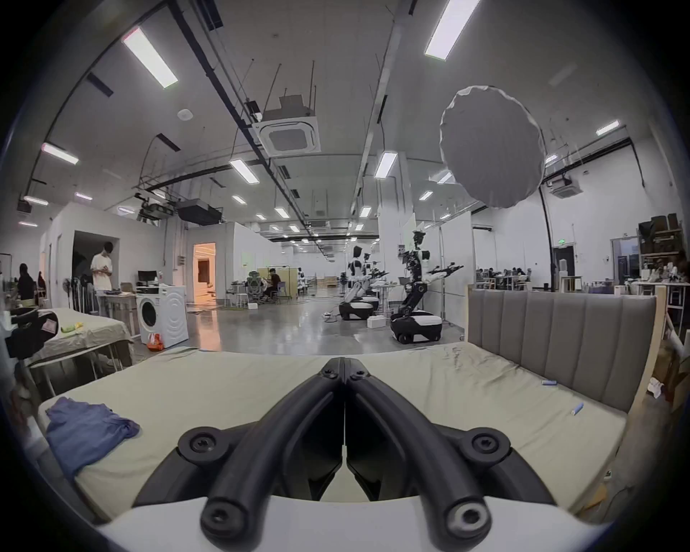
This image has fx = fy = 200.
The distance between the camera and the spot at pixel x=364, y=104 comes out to 3.90 meters.
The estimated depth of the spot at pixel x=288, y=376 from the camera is 0.85 meters.
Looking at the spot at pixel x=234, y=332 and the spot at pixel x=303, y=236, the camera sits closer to the spot at pixel x=234, y=332.
